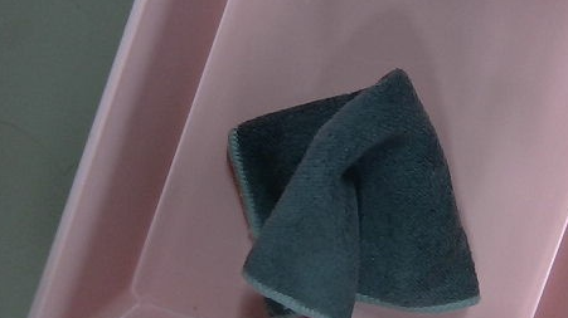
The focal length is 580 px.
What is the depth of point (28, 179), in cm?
32.1
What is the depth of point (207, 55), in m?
0.32
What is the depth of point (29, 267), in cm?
32.3
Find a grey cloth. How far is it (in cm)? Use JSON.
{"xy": [354, 220], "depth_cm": 28.3}
